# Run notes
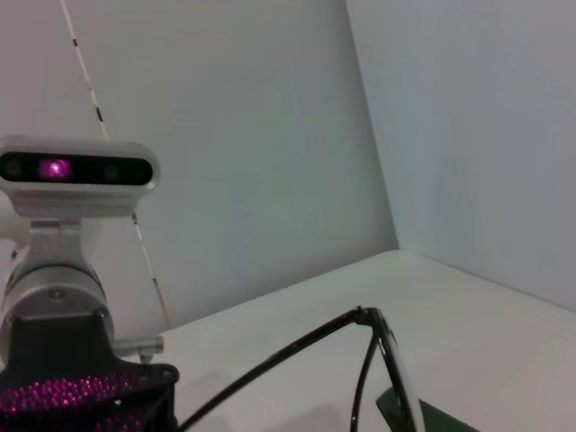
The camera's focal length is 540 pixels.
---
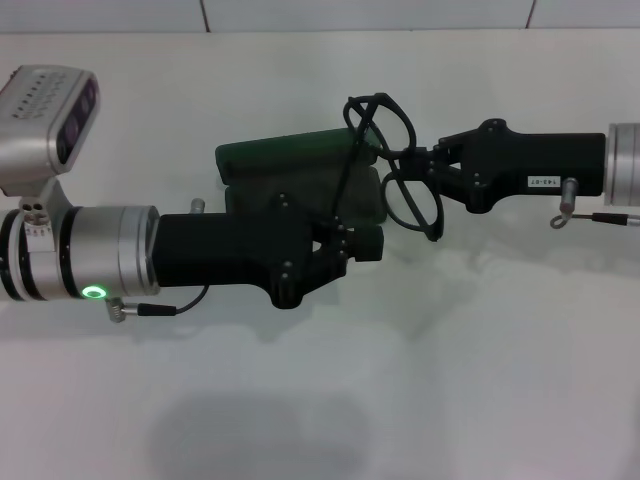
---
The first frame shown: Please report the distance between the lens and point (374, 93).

Somewhere near 78.0 cm.

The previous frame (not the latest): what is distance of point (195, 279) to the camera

74.6 cm, roughly.

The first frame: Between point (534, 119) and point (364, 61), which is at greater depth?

Point (364, 61) lies farther out.

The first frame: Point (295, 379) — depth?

Approximately 55.5 cm.

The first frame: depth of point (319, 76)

Around 76.7 cm.

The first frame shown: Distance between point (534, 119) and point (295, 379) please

Just about 34.9 cm.

